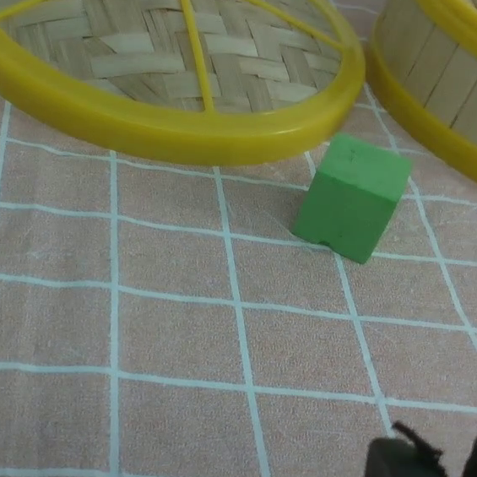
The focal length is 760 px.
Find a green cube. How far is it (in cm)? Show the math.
Location: (351, 198)
Edge pixels: (330, 248), (375, 146)
Size in pixels = sqrt((375 - 330)**2 + (248 - 146)**2) = 111 px
Physical size ~ 4.2 cm
Distance = focal length * physical size / size in pixels = 760 * 4.2 / 111 = 28.8 cm
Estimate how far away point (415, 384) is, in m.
0.258
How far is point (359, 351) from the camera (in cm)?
26.3
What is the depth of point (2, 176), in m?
0.284
